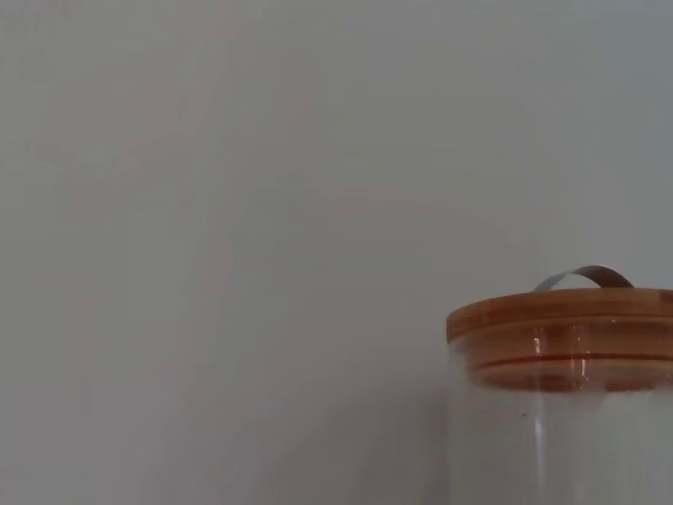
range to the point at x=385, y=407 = 19.1 inches.
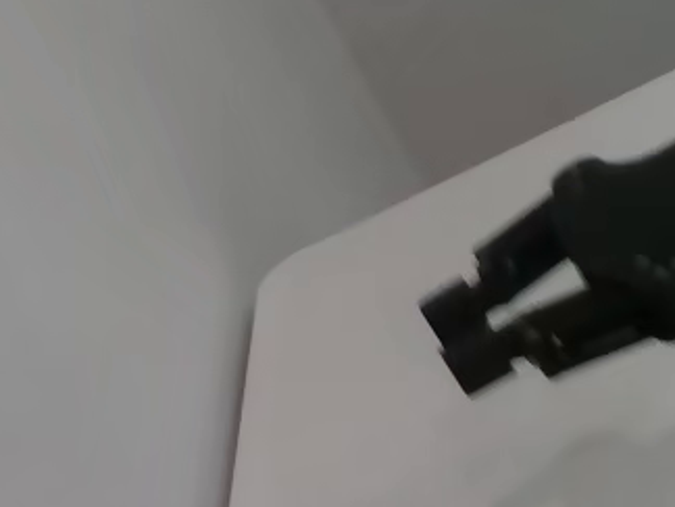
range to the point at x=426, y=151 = 45.4 inches.
